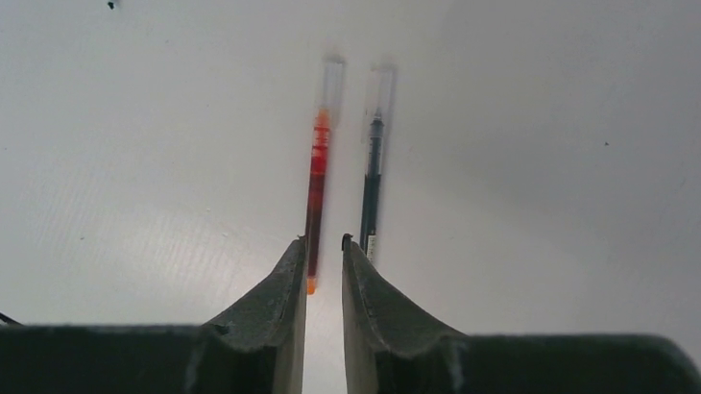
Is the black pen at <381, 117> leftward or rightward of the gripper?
right

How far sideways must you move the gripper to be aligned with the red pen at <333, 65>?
right: 0.4 cm

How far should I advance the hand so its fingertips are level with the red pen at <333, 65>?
14.3 cm

